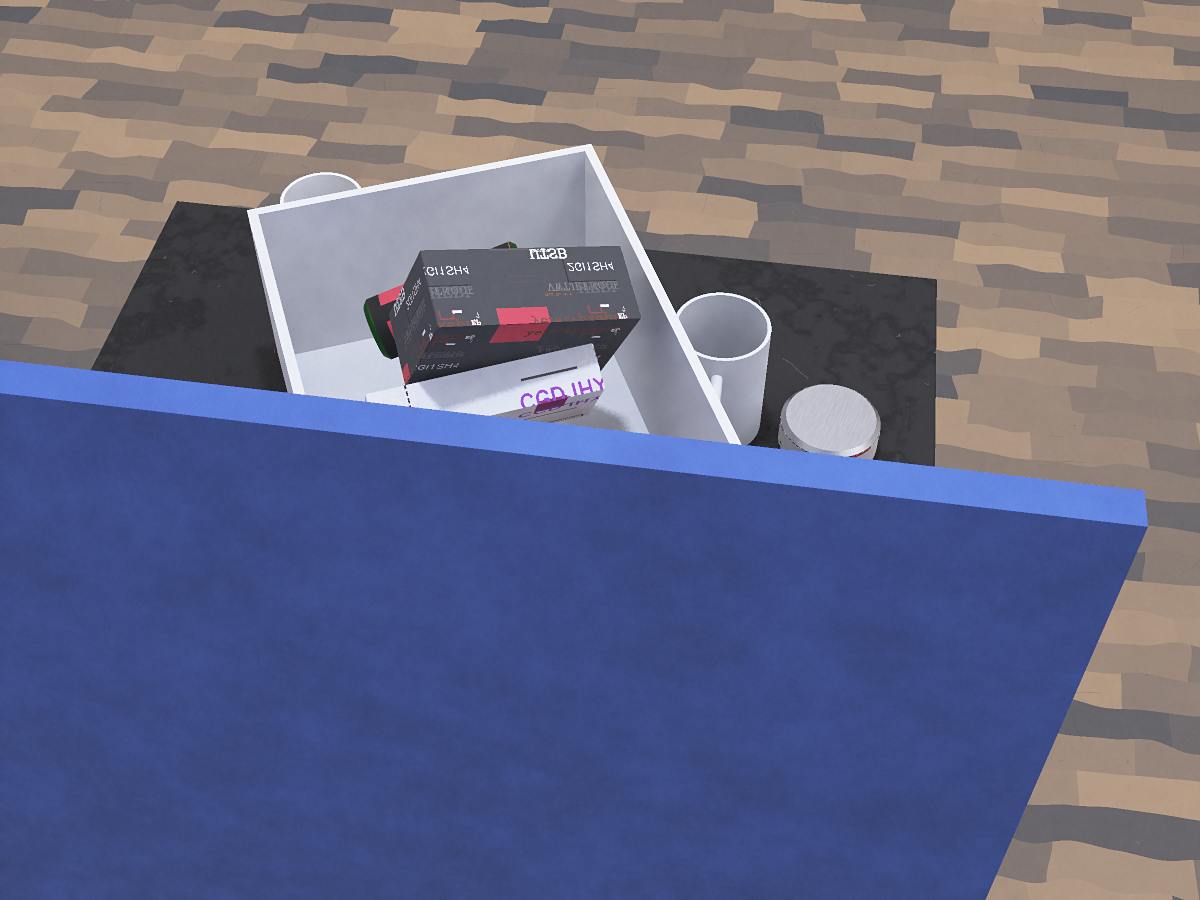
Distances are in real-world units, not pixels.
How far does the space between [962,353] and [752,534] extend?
1716 millimetres

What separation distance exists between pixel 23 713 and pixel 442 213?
590 millimetres

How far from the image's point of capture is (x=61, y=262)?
2.46 metres

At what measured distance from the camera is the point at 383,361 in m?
1.41

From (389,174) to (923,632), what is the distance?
202.0 cm

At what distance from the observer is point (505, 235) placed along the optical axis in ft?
4.54

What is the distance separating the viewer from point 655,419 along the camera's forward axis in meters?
1.32

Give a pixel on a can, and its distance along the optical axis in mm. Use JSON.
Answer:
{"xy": [829, 422], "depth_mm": 1317}

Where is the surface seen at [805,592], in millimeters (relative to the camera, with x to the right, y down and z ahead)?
(96, 67, 724)

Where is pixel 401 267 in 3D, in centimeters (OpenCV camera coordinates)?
(-17.6, -16.2, 137.5)

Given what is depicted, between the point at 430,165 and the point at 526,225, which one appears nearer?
the point at 526,225

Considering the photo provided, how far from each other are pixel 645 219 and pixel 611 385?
119.3 cm

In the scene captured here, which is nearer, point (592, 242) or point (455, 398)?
point (455, 398)

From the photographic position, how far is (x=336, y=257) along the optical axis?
1.34 m

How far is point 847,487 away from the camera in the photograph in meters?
0.67

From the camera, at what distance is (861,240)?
2.50 m

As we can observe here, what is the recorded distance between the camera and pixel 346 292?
1.38m

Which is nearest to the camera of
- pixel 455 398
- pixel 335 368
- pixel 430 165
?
pixel 455 398
